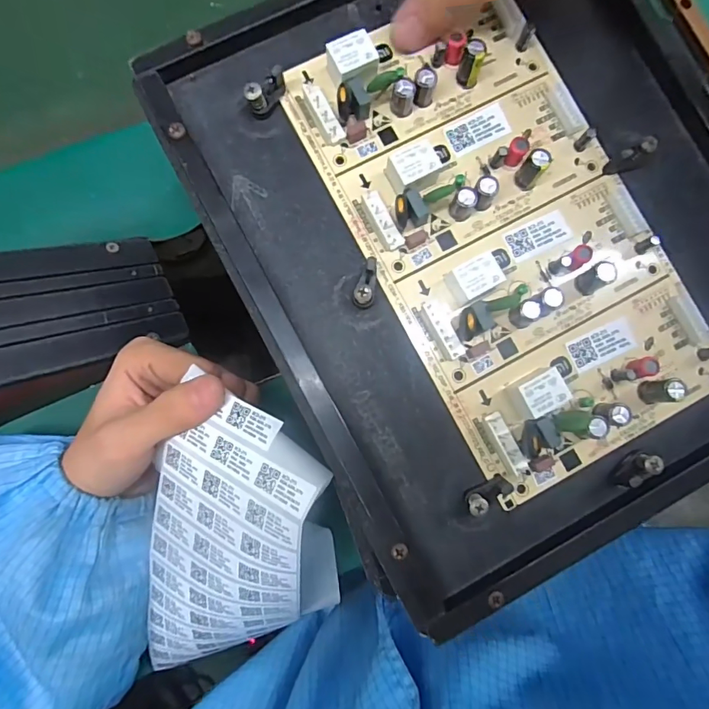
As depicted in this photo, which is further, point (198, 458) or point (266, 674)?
point (266, 674)

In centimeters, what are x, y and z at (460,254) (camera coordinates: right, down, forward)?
(4.9, -4.6, 20.6)

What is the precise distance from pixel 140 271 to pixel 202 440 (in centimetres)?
14.3

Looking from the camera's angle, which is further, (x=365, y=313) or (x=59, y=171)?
(x=59, y=171)

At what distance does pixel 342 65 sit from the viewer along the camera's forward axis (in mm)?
198

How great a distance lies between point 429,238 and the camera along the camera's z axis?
0.207m

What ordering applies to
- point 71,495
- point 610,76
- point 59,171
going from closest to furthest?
1. point 610,76
2. point 71,495
3. point 59,171

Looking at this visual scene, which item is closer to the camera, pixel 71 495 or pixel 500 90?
pixel 500 90

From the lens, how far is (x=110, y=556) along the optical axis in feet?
0.833

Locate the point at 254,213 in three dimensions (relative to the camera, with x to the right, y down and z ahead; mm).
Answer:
(-45, -63, 207)

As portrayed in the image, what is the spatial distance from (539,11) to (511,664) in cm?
32.5

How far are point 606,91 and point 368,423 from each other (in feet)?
0.650

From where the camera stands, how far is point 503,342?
0.665 feet

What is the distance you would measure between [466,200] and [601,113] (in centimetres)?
9.0

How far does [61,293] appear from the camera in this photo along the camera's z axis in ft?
0.919

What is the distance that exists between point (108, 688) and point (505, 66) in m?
0.384

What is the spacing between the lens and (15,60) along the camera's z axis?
0.362 m

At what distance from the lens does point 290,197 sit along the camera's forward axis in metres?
0.209

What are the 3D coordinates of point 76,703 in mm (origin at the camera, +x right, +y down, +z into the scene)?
(-143, 180, 239)

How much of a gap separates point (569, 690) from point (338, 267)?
22.5 centimetres

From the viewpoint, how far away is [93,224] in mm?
340

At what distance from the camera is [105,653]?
244 millimetres

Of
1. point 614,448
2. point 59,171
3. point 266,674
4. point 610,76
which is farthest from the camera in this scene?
point 59,171
